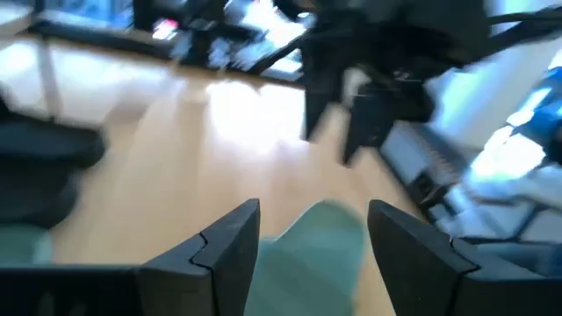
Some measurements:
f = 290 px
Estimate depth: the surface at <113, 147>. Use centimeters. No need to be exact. 38cm
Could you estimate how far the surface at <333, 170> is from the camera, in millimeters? 478mm
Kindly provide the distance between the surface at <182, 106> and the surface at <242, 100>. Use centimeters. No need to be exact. 14cm
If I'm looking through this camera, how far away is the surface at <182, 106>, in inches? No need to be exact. 20in
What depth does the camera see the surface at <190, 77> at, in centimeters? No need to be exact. 63cm
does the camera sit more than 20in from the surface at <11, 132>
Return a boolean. False
